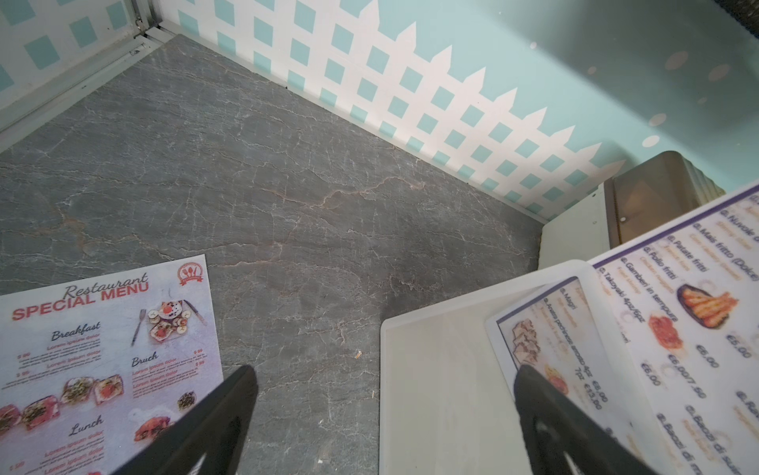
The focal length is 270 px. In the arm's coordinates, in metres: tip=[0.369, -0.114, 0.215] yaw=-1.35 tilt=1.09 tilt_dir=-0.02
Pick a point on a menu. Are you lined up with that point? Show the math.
Menu: pixel (109, 348)
Spot straight below the gripper: (295, 400)
Error right in the picture ≈ -0.156 m
Error up in the picture ≈ 0.033 m
Picture right, in the arm's axes = (cos(yaw), sin(yaw)) = (cos(-1.35), sin(-1.35)) = (0.219, -0.976)
Picture up, in the arm's axes = (-sin(yaw), cos(yaw)) = (0.976, 0.219)
Move = error right * picture right + error up * picture up = -0.156 * (0.219, -0.976) + 0.033 * (0.976, 0.219) = (-0.002, 0.159) m
Goal = tip + move = (0.369, -0.114) + (-0.002, 0.159) = (0.367, 0.045) m
Length of the move = sqrt((-0.002)^2 + 0.159^2) = 0.159 m
Lined up (within 0.02 m)? 0.159 >= 0.02, so no
